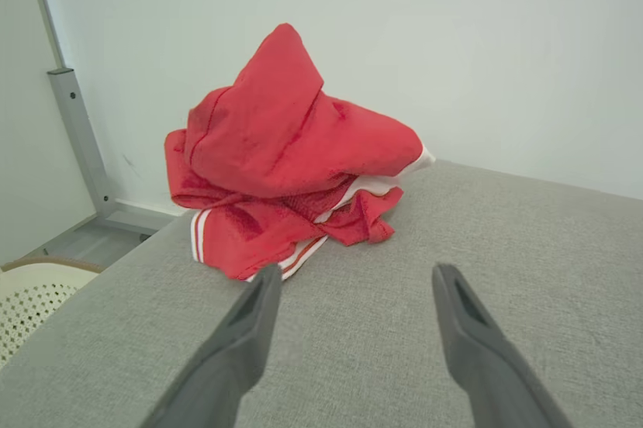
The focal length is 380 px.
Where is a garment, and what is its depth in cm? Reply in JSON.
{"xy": [288, 161], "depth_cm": 26.0}
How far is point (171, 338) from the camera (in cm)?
24.2
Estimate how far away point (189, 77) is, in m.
0.67
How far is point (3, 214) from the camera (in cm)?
62.3
